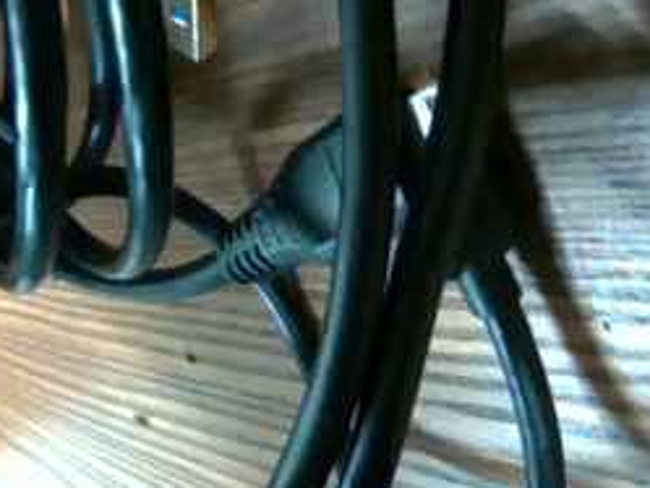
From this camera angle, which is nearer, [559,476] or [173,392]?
[559,476]

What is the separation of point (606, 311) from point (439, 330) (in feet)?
0.112

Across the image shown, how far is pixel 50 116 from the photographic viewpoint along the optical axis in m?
0.096

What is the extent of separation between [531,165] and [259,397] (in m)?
0.115

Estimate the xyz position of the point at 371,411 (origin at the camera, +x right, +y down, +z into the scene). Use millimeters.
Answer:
(5, 19, 93)

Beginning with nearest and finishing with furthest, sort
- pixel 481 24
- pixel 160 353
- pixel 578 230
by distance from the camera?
pixel 481 24
pixel 578 230
pixel 160 353

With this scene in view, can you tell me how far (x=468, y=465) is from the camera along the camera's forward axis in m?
0.155

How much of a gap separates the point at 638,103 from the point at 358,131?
0.032 meters

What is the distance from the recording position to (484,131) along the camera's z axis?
9.1 centimetres

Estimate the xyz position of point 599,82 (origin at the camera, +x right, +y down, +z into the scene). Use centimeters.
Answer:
(3.1, -1.8, 9.6)

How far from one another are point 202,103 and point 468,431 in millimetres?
77

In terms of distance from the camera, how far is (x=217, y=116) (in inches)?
6.17

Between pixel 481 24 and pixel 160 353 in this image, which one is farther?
pixel 160 353

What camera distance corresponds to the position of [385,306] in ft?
0.307

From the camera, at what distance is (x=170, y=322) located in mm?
220

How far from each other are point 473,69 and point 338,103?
4.4 centimetres

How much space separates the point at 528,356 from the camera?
118 millimetres

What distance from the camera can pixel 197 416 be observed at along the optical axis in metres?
0.243

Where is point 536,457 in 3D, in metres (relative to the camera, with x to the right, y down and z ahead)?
(0.031, 0.031, 0.121)

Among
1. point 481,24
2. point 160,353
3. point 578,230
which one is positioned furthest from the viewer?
point 160,353

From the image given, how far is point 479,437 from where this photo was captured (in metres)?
0.148

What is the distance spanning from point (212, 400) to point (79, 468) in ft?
0.636

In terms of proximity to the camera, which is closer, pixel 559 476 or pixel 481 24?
pixel 481 24
